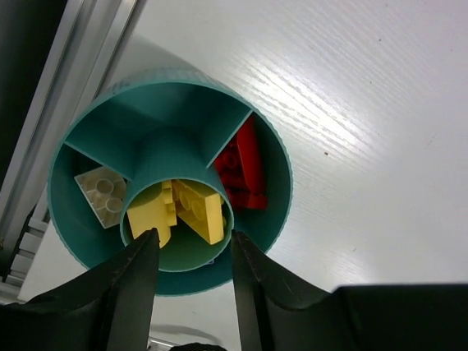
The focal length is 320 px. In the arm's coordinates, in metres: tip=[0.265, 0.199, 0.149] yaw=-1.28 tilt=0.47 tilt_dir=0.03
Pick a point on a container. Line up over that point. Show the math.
Container: at (158, 103)
Where the gripper would land: (187, 202)
Offset right in the picture ≈ -0.013 m
Offset up in the picture ≈ 0.046 m
Picture right, in the arm's axes = (cos(yaw), sin(yaw)) = (cos(-1.28), sin(-1.28)) = (0.287, -0.958)
Picture up, in the arm's axes = (-sin(yaw), cos(yaw)) = (0.958, 0.287)
Move = offset right × picture right + offset up × picture up = -0.013 × (0.287, -0.958) + 0.046 × (0.958, 0.287) = (0.040, 0.026) m
New position = tip + move = (0.265, 0.199) + (0.040, 0.026) = (0.305, 0.225) m
Length of the move = √(0.040² + 0.026²) = 0.048 m
Lined up to begin with (within 0.02 m)? 0.048 ≥ 0.02, so no
